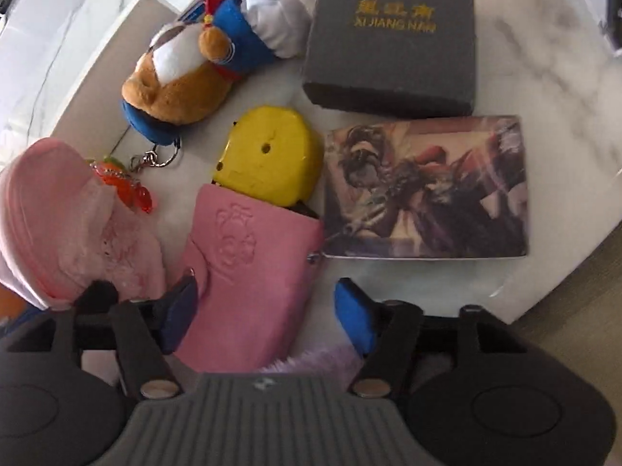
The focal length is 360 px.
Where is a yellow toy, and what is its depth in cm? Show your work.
Location: (268, 157)
Endpoints: (256, 199), (292, 108)
Apparent size = sqrt((292 - 256)^2 + (199 - 108)^2) = 98 px
Physical size: about 5.0 cm
Depth = focal length * physical size / apparent size = 360 * 5.0 / 98 = 18.4 cm
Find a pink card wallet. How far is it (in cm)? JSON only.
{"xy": [249, 256], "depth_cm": 17.9}
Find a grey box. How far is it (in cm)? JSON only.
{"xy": [393, 35], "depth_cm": 13.5}
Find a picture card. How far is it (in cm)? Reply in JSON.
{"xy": [427, 189], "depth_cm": 13.6}
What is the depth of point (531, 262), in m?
0.128
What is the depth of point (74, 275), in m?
0.148
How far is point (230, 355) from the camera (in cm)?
17.6
